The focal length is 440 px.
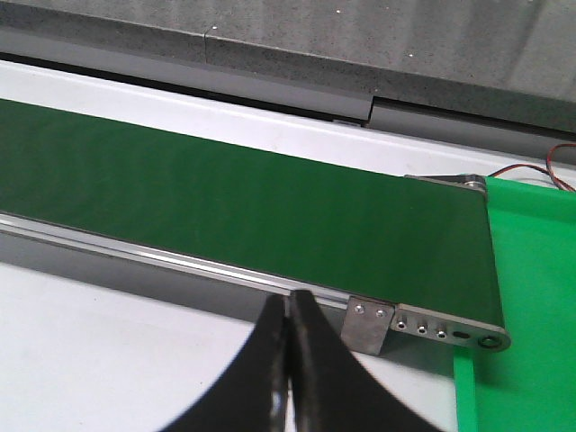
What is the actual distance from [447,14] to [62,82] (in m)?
0.578

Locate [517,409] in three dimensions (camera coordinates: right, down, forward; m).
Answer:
(0.176, 0.154, 0.338)

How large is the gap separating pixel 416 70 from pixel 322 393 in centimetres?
52.7

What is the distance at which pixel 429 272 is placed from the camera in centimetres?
34.4

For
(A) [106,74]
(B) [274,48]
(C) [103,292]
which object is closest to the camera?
(C) [103,292]

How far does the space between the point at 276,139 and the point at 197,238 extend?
255 mm

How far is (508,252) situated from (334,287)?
0.230m

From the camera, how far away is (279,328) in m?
0.092

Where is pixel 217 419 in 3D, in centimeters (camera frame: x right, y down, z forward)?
(-1.0, 3.0, 6.3)

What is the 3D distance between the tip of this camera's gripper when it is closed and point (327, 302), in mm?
223

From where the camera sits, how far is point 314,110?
2.014 ft

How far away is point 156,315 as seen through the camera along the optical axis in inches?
14.95

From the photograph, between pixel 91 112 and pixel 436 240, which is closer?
pixel 436 240

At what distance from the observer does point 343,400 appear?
0.067m

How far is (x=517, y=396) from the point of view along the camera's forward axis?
13.62 inches

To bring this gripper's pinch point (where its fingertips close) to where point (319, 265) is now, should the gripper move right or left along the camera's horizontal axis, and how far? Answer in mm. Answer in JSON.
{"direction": "right", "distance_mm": 23}

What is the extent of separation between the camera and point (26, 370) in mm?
339

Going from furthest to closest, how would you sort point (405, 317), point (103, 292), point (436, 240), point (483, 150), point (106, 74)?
point (106, 74)
point (483, 150)
point (103, 292)
point (436, 240)
point (405, 317)

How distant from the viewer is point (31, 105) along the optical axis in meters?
0.470

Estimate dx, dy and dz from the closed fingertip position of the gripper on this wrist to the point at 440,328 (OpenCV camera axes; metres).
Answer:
(0.108, 0.056, 0.202)

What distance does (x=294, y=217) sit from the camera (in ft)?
1.235

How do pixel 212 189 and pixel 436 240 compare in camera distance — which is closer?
pixel 436 240

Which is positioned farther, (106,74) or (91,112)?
(106,74)

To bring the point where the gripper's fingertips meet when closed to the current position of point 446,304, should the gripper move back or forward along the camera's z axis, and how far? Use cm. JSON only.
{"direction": "forward", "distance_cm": 20.6}

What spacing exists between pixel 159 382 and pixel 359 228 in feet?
0.651

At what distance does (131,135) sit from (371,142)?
30.2cm

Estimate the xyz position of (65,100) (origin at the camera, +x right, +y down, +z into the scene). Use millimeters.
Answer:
(-298, -143, 606)
